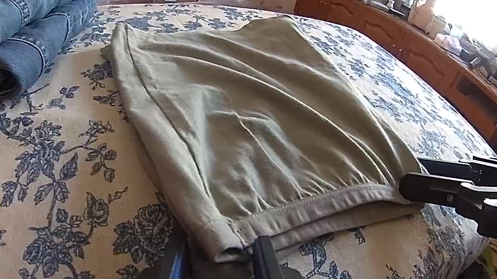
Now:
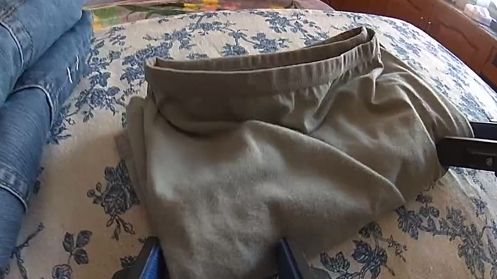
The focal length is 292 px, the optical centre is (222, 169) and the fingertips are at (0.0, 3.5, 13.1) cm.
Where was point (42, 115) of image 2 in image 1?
[63, 29]
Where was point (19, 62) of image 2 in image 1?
out of view
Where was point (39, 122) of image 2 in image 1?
[61, 31]
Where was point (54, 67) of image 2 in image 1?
[74, 9]
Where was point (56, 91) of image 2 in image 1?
[73, 22]
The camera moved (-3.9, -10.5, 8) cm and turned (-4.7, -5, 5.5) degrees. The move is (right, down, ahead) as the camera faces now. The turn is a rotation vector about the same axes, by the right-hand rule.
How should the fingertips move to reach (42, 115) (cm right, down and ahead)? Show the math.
Match in image 1: (63, 29)
Lens distortion: too large to triangulate
Estimated depth ≈ 14.4 cm
Right of the camera ≈ -10.5 cm
Down from the camera ≈ -3.1 cm
Offset = (right, down, depth) − fingertips = (-10.5, -3.1, 14.4) − (0.0, 3.5, 13.1) = (-10.5, -6.6, 1.3) cm
Between the fingers? no
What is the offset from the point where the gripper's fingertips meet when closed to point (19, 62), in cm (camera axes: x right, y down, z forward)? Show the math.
Match in image 1: out of view, so can't triangulate
Estimated depth ≈ 12.9 cm
Right of the camera ≈ -11.7 cm
Down from the camera ≈ -6.2 cm
Offset = (right, down, depth) − fingertips = (-11.7, -6.2, 12.9) − (0.0, 3.5, 13.1) = (-11.7, -9.7, -0.2) cm
Between the fingers? no
